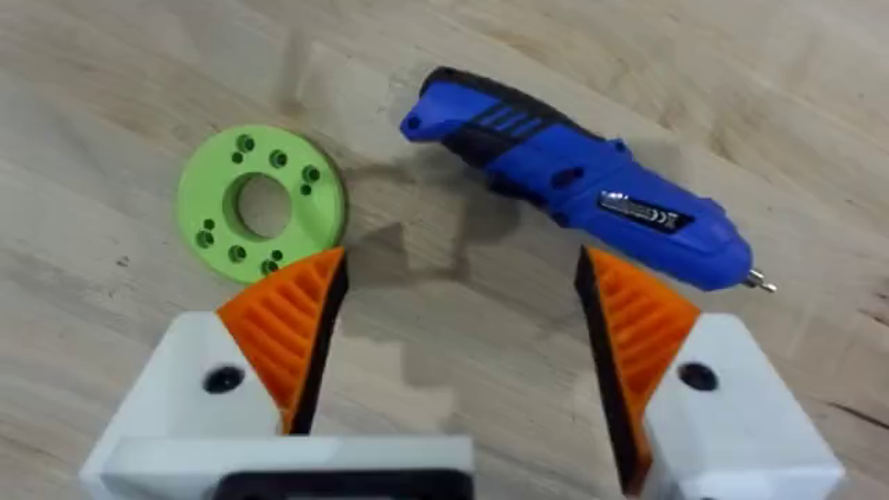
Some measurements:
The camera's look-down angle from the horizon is 83 degrees.
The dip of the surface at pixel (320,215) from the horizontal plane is 2 degrees.
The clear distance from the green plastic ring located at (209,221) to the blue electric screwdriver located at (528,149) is 0.04 meters.
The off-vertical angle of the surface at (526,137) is 84 degrees.
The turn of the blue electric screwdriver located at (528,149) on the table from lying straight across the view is 25 degrees.
